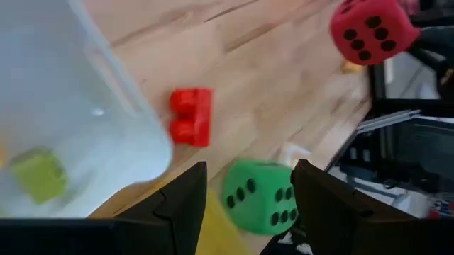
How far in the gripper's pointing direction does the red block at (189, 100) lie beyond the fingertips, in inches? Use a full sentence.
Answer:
Along the gripper's pointing direction, the red block at (189, 100) lies ahead of the fingertips by 5.4 in.
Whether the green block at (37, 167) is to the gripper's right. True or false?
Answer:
False.
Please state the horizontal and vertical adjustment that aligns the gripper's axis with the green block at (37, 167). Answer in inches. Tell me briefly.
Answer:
Go 6.0 in to the left and 1.1 in down.
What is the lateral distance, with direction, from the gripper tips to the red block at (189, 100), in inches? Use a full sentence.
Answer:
With respect to the gripper tips, the lateral displacement of the red block at (189, 100) is 2.0 in to the left.
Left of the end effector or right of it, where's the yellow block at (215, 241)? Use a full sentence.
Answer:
Aligning the TCP with the yellow block at (215, 241) requires a shift to the left.
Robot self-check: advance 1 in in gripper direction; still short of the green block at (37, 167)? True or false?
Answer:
True.
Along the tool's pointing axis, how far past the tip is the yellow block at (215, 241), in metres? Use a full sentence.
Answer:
Along where the gripper points, the separation between its tips and the yellow block at (215, 241) is 0.148 m.
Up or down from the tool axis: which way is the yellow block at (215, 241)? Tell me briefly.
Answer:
Shift down.
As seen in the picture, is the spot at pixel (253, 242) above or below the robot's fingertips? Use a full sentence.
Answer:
The spot at pixel (253, 242) appears below the robot's fingertips in the picture.
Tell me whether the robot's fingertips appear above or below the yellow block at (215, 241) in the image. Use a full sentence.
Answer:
The robot's fingertips appear above the yellow block at (215, 241) in the image.
